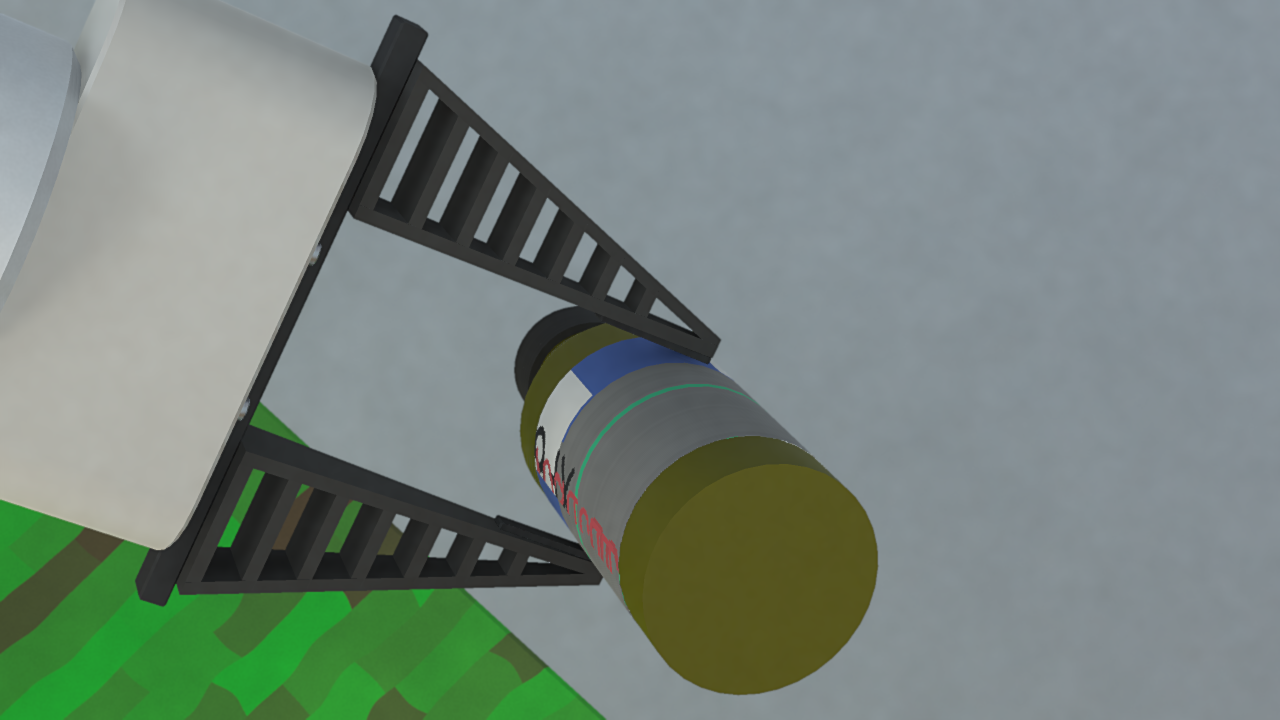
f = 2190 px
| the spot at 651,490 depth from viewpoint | 16.4 inches |
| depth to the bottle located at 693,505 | 16.0 inches |
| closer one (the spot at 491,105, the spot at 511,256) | The spot at 511,256 |
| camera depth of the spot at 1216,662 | 61.5 inches |
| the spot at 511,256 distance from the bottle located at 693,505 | 2.7 inches |
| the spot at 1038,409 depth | 64.4 inches |
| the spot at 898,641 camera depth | 61.8 inches |
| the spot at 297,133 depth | 16.1 inches |
